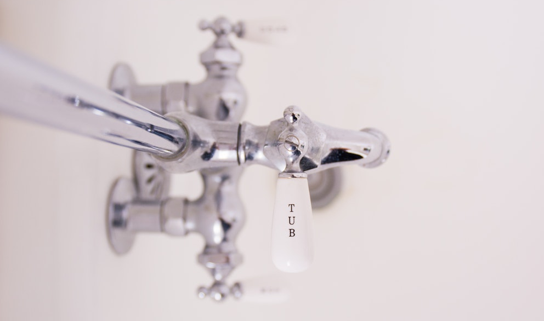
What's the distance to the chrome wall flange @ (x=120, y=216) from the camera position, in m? 0.457 m from the camera.
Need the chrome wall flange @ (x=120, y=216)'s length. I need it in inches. It's about 2.1 in long.
